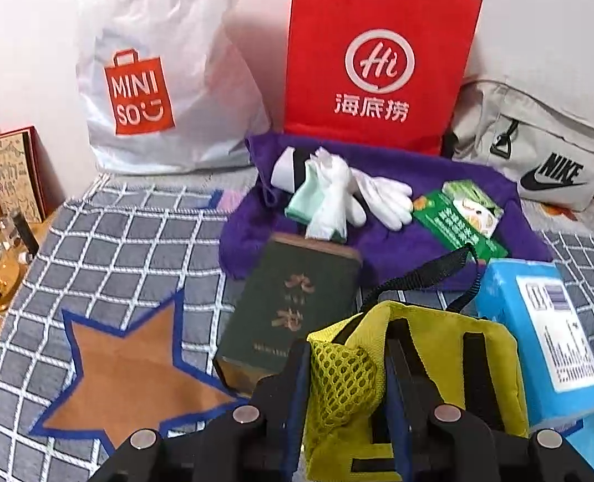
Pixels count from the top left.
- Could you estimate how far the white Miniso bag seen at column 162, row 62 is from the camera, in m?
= 0.298
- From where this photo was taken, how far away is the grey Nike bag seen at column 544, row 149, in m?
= 0.397
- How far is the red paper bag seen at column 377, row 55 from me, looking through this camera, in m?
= 0.364
